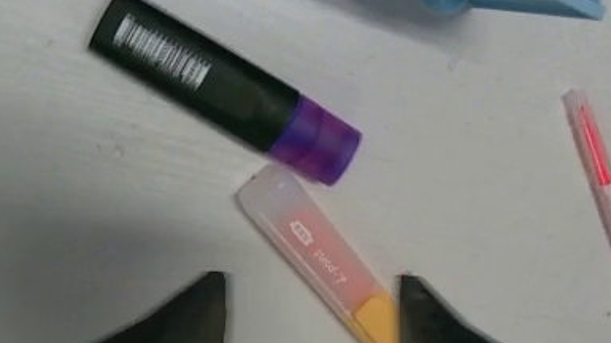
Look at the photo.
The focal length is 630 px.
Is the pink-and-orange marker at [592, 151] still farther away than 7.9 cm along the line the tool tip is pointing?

Yes.

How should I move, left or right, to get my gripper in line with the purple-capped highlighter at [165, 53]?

Relative to my fingers, the purple-capped highlighter at [165, 53] is on my left.

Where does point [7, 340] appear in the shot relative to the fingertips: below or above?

Point [7, 340] appears below the fingertips in the shot.

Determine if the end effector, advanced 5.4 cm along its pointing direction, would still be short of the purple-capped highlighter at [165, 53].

Yes.

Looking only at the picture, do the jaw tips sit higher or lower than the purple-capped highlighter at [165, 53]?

In the picture, the jaw tips appear lower than the purple-capped highlighter at [165, 53].

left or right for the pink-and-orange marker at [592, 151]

In this image, the pink-and-orange marker at [592, 151] sits on the gripper's right.

